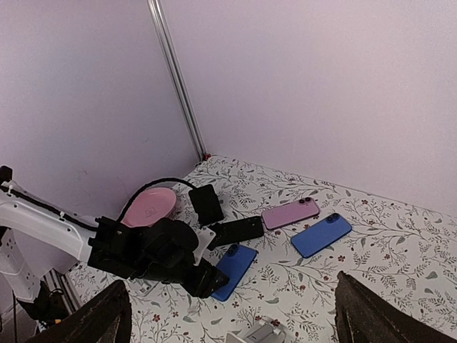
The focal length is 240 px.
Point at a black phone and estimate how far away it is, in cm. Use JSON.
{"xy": [230, 232], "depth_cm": 61.3}
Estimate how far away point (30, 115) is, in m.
0.506
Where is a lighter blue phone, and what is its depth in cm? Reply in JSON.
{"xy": [330, 229], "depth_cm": 53.9}
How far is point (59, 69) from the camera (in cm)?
53.8
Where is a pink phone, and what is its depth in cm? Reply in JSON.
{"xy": [289, 214], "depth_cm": 61.6}
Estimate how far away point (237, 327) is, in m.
0.405
